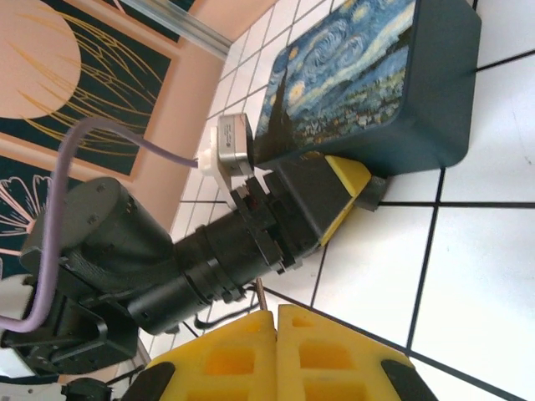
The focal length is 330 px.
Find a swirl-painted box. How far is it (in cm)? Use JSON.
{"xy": [372, 88], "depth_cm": 20.3}
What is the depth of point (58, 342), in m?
0.207
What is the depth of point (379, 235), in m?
0.258
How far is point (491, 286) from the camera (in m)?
0.182
